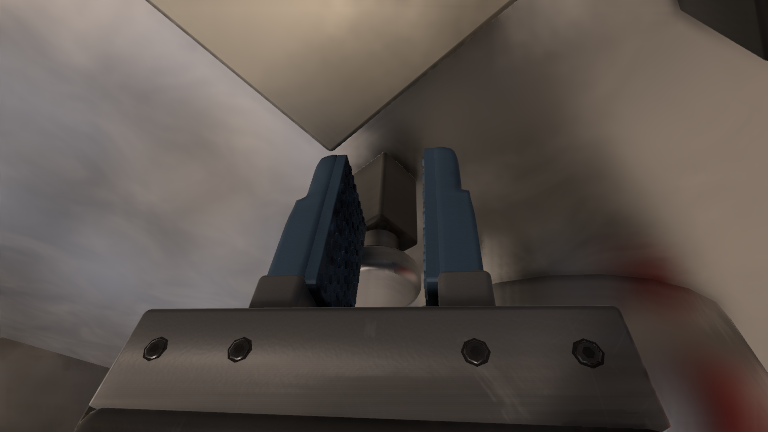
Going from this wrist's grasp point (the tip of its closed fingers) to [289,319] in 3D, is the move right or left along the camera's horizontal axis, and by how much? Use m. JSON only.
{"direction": "left", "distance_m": 0.022}

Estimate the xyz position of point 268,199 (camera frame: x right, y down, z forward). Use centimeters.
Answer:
(-7.4, -1.1, 22.4)

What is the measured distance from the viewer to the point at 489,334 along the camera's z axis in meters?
0.062

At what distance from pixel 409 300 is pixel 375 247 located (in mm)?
31

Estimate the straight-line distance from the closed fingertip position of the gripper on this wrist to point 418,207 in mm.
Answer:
94

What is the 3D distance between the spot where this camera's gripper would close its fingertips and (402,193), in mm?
53

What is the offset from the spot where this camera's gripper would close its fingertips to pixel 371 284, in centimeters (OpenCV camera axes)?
(-0.8, 3.8, 1.7)

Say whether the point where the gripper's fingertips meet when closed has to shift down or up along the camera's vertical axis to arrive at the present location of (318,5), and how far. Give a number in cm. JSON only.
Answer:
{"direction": "up", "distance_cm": 4.3}

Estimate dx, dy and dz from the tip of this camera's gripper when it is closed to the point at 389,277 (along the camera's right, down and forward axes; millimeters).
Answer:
(-1, 34, 13)

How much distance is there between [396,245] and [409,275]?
0.025 meters

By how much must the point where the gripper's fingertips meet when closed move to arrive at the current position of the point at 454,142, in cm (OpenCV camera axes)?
(3.5, -3.0, 5.6)

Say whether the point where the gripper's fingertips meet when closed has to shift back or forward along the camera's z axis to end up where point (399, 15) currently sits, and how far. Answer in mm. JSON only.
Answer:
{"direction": "back", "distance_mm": 43}

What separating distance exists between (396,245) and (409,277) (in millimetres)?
25

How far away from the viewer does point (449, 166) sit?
10.6cm

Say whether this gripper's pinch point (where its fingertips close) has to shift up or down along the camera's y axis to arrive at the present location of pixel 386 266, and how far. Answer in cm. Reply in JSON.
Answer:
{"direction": "down", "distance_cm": 2.9}

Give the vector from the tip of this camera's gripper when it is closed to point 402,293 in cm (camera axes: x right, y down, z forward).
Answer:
(0.5, 4.2, 2.1)

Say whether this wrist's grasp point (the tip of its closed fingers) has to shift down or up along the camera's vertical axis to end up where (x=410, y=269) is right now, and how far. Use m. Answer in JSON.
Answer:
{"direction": "down", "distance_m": 0.031}

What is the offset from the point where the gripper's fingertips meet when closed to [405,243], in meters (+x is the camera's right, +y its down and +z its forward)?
(0.008, 0.022, 0.040)

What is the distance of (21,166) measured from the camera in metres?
0.214

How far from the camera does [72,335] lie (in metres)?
0.394
